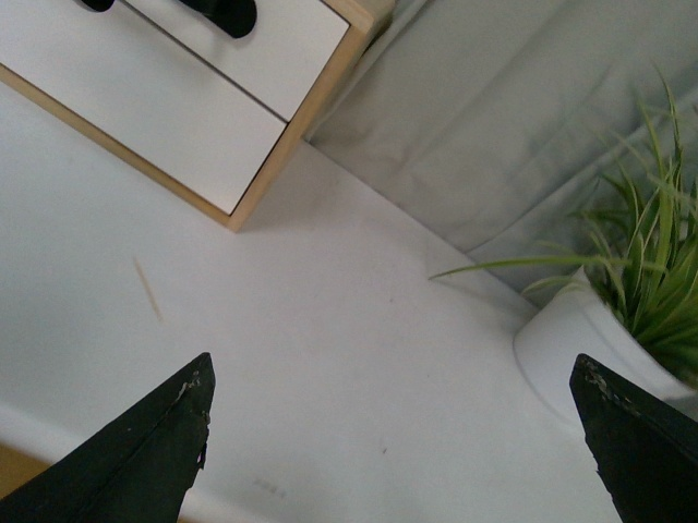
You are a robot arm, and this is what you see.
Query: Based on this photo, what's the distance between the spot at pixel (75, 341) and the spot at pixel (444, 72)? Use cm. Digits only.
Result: 47.0
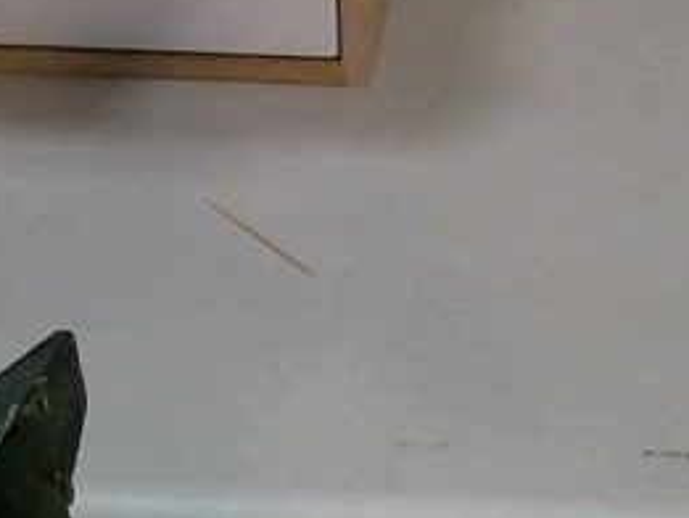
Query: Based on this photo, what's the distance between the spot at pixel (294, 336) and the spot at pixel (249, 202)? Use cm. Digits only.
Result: 7.1
